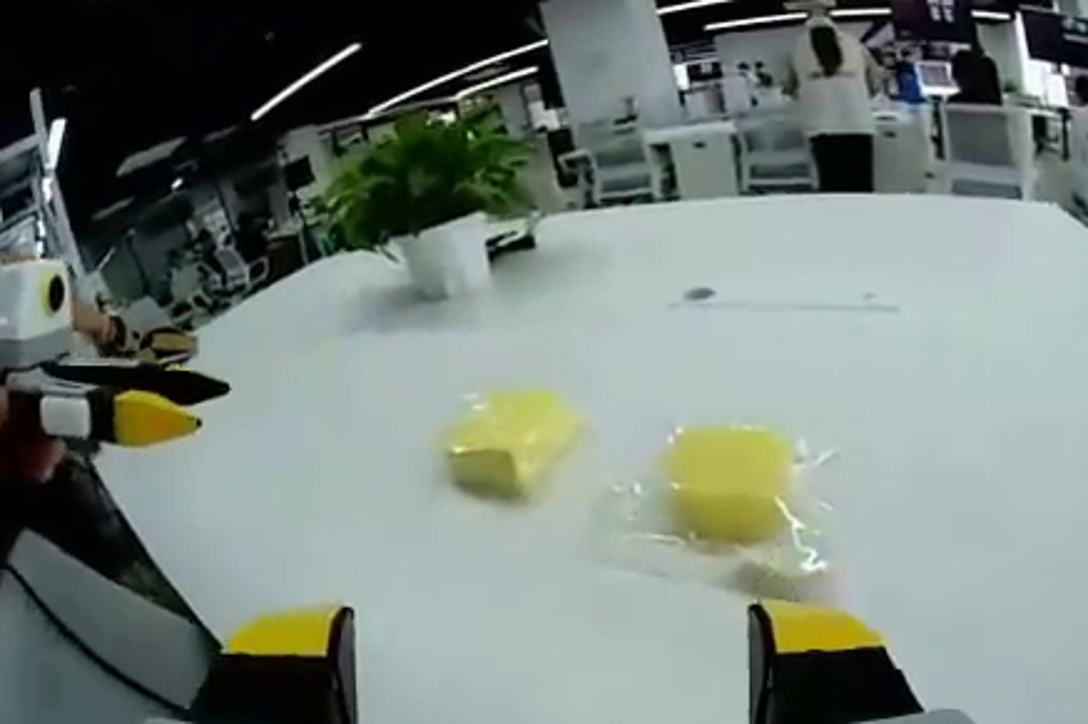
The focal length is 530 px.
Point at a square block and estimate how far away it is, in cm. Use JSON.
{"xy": [514, 439], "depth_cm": 37.8}
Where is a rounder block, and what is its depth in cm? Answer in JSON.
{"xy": [733, 481], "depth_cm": 28.6}
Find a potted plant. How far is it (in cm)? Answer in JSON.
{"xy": [436, 192], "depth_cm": 78.3}
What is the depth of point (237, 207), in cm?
523.4
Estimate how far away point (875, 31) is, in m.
4.259
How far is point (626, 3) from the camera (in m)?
4.598
